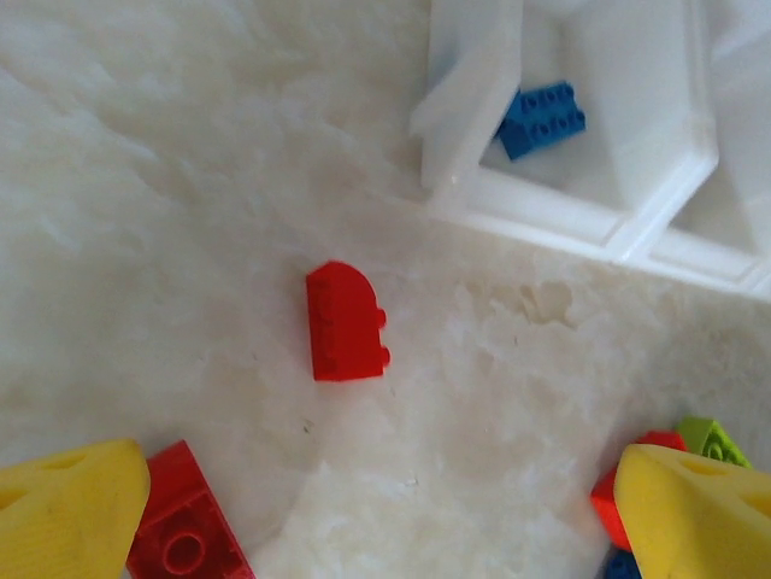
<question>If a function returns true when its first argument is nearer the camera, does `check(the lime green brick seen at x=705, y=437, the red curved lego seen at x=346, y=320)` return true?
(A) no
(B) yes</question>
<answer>A</answer>
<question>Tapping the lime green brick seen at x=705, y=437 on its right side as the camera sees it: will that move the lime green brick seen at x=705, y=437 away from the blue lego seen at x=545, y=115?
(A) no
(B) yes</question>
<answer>A</answer>
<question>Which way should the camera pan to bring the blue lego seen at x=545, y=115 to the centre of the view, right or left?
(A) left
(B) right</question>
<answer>B</answer>
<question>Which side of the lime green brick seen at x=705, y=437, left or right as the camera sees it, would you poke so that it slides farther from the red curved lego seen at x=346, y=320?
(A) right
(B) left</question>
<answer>B</answer>
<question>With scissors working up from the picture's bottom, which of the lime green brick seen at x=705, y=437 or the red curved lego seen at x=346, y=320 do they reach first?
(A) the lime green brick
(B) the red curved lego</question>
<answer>A</answer>
